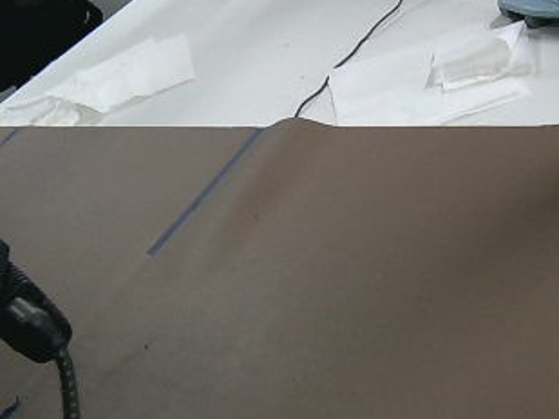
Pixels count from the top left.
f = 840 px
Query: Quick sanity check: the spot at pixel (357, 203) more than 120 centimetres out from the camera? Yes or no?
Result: No.
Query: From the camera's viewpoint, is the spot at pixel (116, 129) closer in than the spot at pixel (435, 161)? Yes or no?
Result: No.
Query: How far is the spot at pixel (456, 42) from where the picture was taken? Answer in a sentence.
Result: It's about 106.6 centimetres away.
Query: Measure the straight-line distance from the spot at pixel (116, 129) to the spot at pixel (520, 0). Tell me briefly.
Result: approx 51.1 centimetres
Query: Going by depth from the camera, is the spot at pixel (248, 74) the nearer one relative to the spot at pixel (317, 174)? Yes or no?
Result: No.
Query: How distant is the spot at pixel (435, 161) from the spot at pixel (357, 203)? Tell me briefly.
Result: Best guess: 7.4 centimetres.
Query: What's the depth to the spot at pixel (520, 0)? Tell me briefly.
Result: 102.7 centimetres or so.
